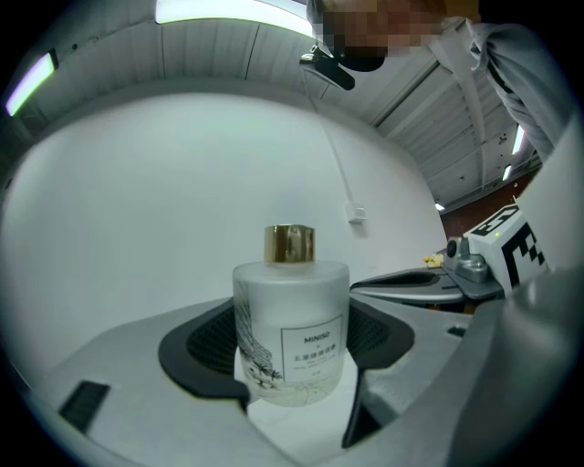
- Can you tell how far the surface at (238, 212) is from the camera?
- Looks like 41.5 cm.
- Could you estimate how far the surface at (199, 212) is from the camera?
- It's roughly 37.3 cm from the lens.
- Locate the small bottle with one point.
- (292, 328)
